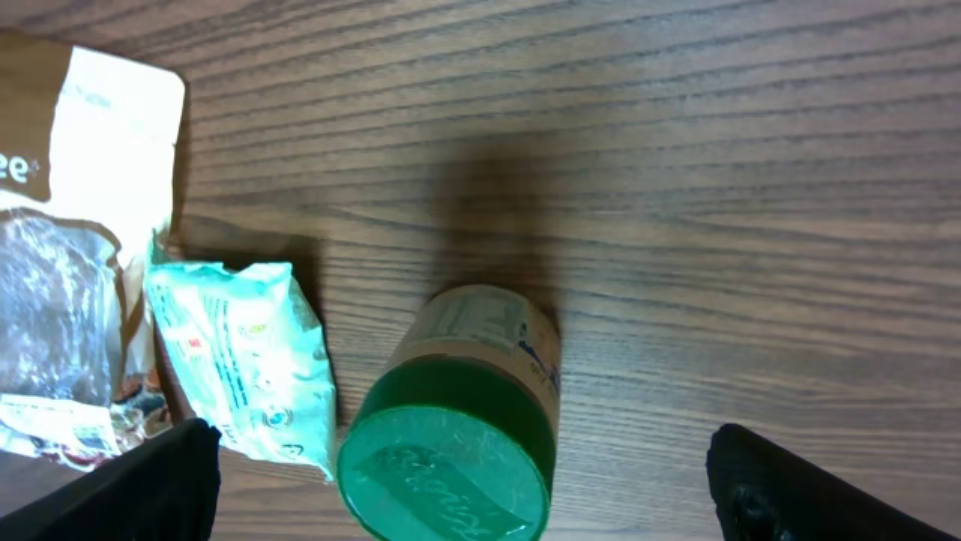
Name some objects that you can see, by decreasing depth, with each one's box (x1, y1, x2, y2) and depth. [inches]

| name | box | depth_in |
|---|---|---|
| small teal white packet | [146, 248, 336, 481] | 8.1 |
| brown white plastic pouch | [0, 33, 185, 469] | 7.7 |
| jar with green lid | [338, 286, 560, 541] | 5.2 |

